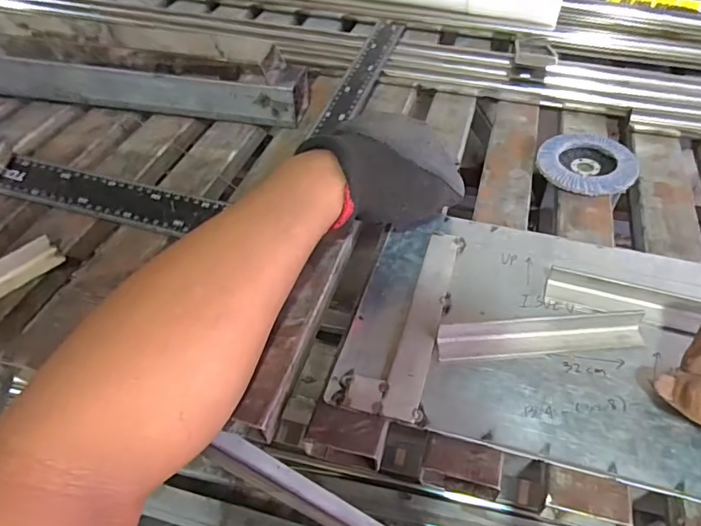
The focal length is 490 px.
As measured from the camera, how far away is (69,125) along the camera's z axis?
0.563 meters

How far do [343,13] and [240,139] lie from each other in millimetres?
330

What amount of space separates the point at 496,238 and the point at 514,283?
50 mm

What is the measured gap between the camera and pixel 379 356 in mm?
348

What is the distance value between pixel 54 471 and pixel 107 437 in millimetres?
27

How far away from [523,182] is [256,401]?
318 mm

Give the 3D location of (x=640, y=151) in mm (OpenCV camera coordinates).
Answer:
(311, -120, 499)

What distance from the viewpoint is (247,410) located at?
0.330 metres

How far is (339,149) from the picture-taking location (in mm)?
352

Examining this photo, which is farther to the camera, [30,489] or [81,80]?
[81,80]

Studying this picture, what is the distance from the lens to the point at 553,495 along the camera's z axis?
0.920 feet

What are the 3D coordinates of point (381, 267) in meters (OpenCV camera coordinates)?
(0.028, 0.004, 0.406)

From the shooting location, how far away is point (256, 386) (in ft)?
1.122

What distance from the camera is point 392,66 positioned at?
0.593 meters

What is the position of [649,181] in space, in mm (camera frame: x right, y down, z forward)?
(299, -81, 465)

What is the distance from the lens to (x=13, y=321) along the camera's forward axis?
15.74 inches

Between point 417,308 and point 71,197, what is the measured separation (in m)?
0.335

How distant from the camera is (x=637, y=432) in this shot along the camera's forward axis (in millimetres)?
298

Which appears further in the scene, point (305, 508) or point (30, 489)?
point (305, 508)

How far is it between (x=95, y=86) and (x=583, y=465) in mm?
578

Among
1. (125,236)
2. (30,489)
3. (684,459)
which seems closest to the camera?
(30,489)

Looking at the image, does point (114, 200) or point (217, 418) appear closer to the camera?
point (217, 418)

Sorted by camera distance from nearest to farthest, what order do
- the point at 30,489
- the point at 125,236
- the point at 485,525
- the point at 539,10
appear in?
1. the point at 30,489
2. the point at 125,236
3. the point at 539,10
4. the point at 485,525
